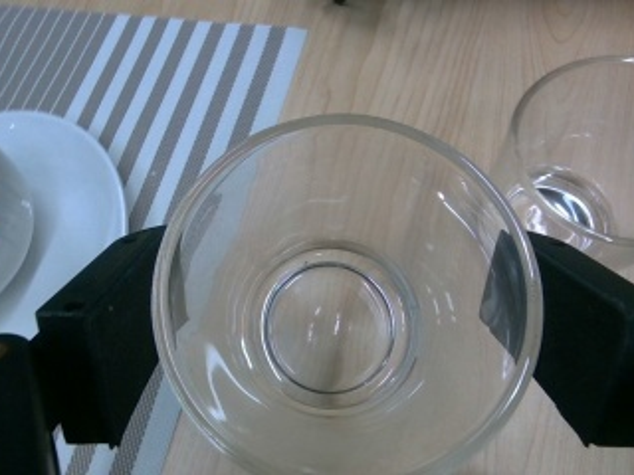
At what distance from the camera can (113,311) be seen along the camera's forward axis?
71 millimetres

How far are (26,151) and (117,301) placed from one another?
26.1cm

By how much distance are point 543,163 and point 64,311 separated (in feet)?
0.747

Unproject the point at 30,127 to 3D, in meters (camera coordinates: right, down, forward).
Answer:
(-0.188, -0.072, 0.271)

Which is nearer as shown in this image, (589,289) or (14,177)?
(589,289)

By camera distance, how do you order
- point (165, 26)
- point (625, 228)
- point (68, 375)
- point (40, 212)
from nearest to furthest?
point (68, 375) → point (625, 228) → point (40, 212) → point (165, 26)

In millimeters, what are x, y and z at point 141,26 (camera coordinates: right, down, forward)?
(-130, -157, 311)

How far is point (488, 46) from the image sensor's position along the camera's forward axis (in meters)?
0.270

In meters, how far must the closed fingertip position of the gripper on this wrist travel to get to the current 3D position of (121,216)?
0.169

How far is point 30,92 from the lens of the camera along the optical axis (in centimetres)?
30.2

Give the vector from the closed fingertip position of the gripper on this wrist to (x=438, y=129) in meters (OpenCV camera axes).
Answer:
(0.067, -0.070, 0.140)

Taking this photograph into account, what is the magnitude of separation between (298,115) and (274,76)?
36 millimetres

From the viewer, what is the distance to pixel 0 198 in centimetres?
19.7

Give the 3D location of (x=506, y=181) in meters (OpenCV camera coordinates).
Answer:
(0.072, -0.021, 0.167)

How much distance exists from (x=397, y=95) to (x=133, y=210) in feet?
0.576

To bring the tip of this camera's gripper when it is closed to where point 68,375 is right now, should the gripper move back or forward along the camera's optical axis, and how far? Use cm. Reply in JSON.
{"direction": "back", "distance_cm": 4.7}

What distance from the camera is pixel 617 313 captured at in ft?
0.226

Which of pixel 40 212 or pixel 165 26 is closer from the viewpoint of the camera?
pixel 40 212

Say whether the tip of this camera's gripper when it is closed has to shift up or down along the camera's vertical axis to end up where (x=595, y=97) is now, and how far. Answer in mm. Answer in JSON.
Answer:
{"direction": "up", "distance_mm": 64}

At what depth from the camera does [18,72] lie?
31.1 centimetres

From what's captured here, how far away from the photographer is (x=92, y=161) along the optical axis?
25.6cm

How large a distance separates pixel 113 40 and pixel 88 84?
41 millimetres

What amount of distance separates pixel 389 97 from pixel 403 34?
50 mm

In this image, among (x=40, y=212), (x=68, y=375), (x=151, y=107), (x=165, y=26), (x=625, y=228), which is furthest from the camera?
(x=165, y=26)

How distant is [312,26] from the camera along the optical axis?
292 millimetres

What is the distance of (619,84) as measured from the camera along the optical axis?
169mm

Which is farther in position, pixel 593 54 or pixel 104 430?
pixel 593 54
